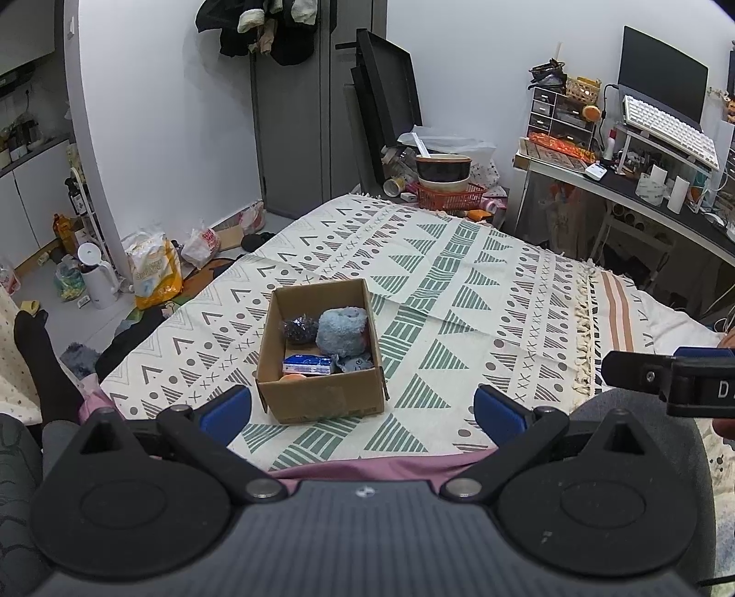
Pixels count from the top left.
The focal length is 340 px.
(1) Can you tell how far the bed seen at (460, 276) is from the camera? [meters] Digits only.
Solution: 0.690
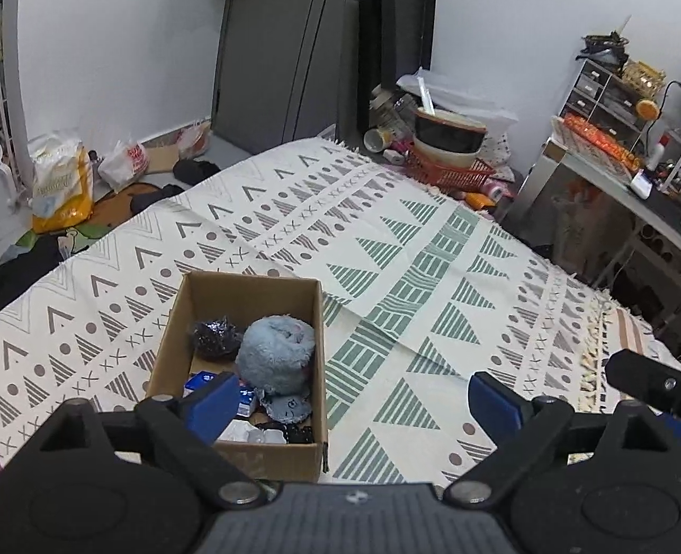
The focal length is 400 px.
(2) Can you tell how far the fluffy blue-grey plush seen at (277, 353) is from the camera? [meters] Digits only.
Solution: 0.359
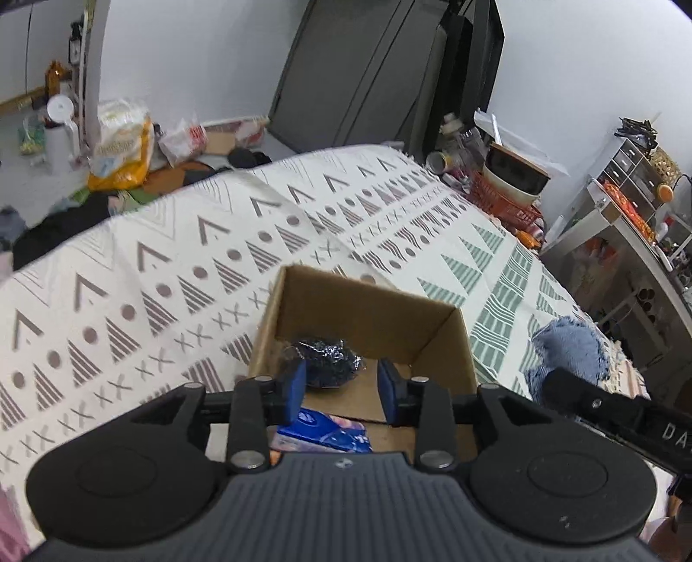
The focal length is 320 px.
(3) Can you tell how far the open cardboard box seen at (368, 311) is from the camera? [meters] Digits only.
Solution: 0.268
